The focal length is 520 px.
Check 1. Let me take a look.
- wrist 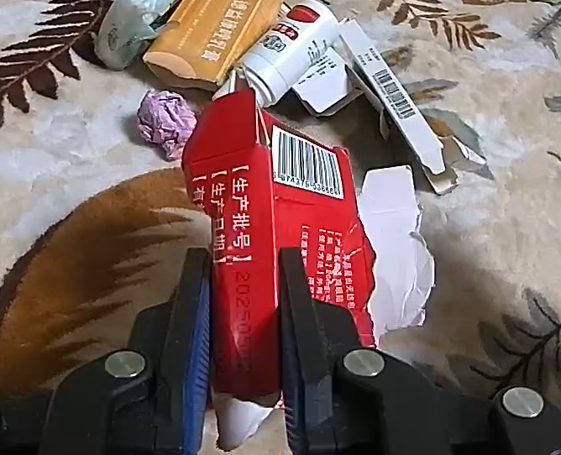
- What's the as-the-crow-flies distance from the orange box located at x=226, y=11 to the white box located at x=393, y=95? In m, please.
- About 0.103 meters.
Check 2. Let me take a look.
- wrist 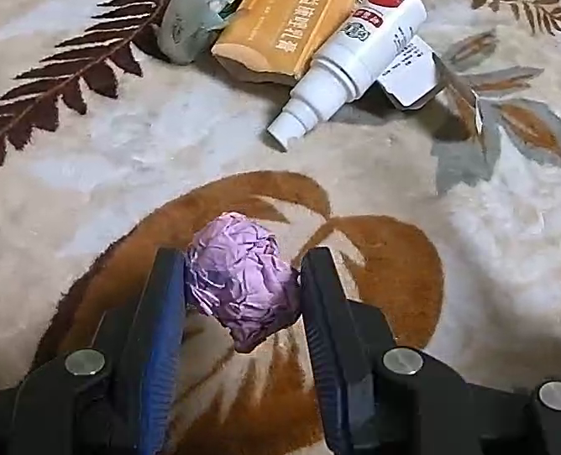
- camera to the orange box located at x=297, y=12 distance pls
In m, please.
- About 0.238 meters.
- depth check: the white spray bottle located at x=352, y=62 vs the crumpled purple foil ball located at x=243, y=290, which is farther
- The white spray bottle.
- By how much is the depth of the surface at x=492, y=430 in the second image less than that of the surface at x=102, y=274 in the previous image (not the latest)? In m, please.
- 0.113 meters.
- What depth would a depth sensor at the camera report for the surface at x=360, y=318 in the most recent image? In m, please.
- About 0.098 meters.
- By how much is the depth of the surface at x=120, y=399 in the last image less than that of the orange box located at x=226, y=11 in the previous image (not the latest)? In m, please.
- 0.188 meters.
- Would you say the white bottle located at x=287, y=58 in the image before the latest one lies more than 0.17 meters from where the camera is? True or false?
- True.
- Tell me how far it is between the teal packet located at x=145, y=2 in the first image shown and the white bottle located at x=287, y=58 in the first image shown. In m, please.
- About 0.079 meters.
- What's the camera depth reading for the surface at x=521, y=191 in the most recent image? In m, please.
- About 0.241 meters.
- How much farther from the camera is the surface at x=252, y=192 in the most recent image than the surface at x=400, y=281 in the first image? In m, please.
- 0.054 meters.
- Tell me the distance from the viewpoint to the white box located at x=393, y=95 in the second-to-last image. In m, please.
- About 0.265 meters.
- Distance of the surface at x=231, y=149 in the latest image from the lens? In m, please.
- About 0.222 meters.
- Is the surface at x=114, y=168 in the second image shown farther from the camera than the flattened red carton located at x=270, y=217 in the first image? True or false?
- True.
